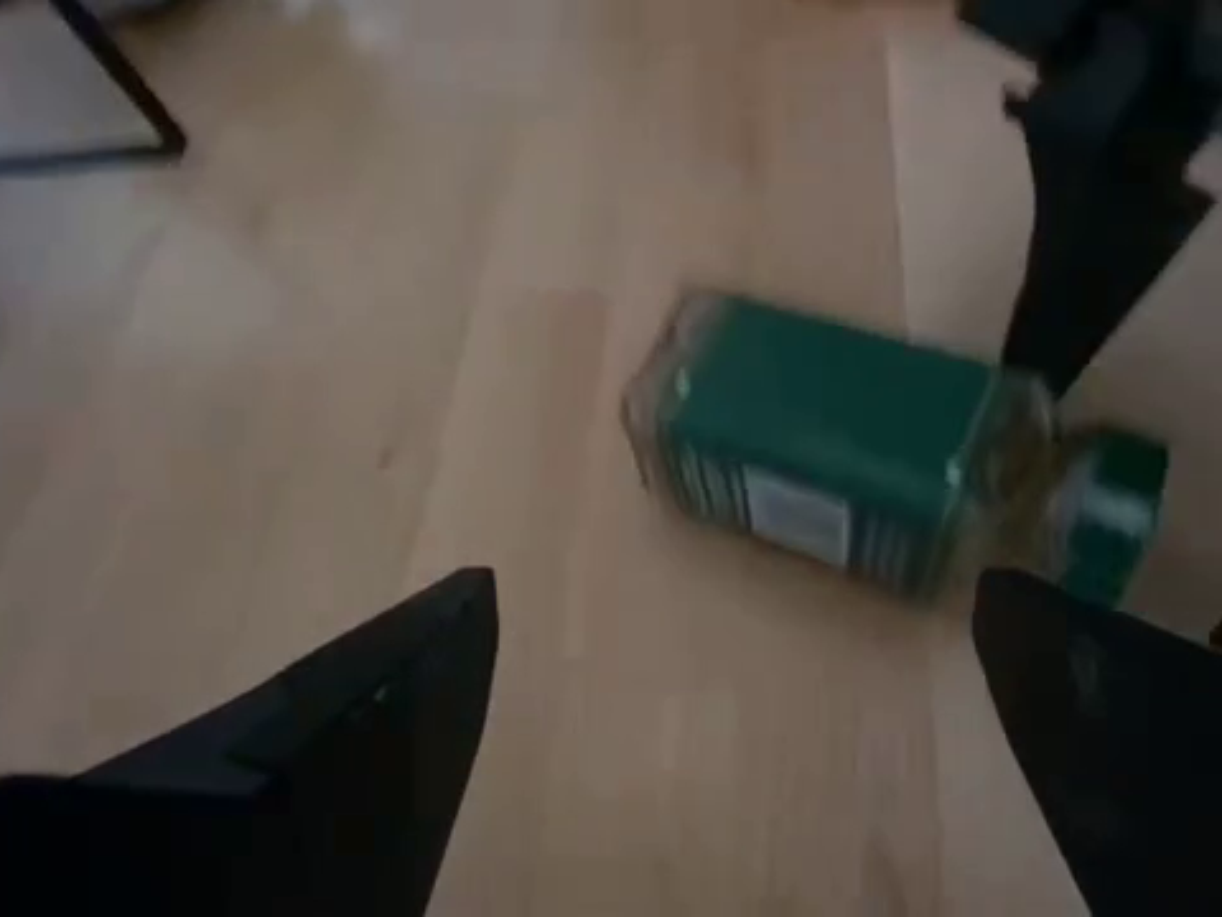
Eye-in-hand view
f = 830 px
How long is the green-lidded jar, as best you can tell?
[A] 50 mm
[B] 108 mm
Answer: B
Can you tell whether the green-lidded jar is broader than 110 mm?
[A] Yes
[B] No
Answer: B
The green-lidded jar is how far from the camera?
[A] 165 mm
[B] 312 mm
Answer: A
